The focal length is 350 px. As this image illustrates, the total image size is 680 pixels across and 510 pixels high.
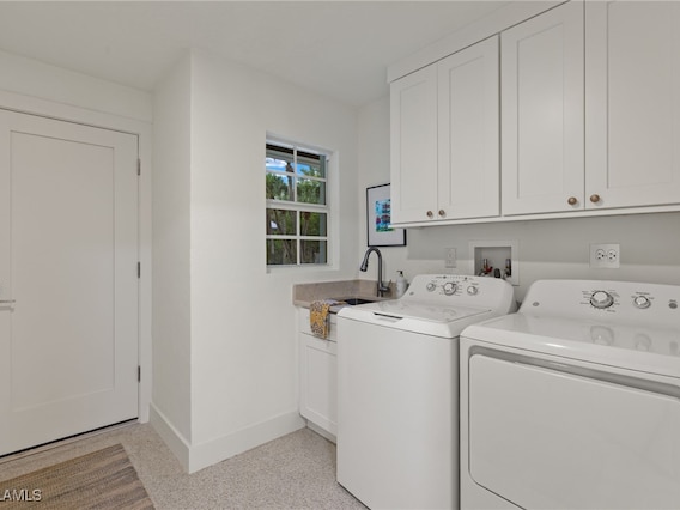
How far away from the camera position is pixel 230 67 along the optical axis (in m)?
2.20

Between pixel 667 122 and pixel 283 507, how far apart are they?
230 centimetres

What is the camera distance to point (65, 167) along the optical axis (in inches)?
93.4

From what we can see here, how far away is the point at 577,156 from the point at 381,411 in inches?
54.8

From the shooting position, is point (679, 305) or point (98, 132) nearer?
point (679, 305)

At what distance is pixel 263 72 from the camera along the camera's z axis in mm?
2357

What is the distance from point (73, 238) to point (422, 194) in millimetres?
2314

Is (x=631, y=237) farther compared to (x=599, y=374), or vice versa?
(x=631, y=237)

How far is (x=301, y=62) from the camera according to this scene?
7.32ft

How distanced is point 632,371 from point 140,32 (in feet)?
8.59

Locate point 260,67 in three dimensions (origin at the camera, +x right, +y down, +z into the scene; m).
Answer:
(-0.51, -1.22, 2.30)

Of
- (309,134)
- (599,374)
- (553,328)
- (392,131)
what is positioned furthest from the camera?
(309,134)

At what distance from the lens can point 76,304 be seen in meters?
2.41

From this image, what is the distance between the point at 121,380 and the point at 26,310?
0.75m

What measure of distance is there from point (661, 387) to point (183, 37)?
2.56 meters

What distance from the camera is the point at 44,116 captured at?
229 centimetres

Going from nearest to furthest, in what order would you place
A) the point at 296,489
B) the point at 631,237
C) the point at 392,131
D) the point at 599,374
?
the point at 599,374, the point at 631,237, the point at 296,489, the point at 392,131

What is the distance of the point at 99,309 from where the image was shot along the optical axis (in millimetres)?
2499

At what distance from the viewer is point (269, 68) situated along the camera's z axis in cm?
231

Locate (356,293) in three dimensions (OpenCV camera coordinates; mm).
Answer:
(133, 315, 2874)

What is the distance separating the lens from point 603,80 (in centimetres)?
140

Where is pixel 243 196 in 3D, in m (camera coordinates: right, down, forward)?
(-0.61, -0.37, 2.26)

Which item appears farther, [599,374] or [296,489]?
[296,489]
